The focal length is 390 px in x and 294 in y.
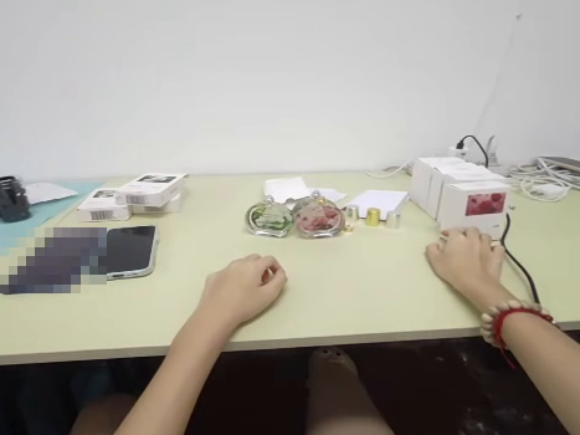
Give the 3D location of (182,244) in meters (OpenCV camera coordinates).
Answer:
(-0.152, 0.048, 0.558)

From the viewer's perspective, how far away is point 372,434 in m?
0.56

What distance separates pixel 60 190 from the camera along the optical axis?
0.75m

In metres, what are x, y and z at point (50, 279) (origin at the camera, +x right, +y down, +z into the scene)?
(-0.274, 0.091, 0.453)

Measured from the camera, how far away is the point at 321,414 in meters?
0.60

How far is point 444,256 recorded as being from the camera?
0.50 metres

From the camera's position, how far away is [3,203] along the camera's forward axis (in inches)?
23.91

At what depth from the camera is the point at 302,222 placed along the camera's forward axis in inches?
22.67

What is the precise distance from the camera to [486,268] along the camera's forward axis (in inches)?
18.62

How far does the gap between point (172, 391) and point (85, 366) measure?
0.37m

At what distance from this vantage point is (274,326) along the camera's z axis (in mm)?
409

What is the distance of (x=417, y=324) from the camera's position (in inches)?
16.60

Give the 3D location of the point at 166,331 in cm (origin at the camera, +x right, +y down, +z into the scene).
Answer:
(-12.3, 14.5, 41.2)

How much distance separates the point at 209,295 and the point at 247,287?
41mm

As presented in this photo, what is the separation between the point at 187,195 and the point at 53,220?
234 millimetres
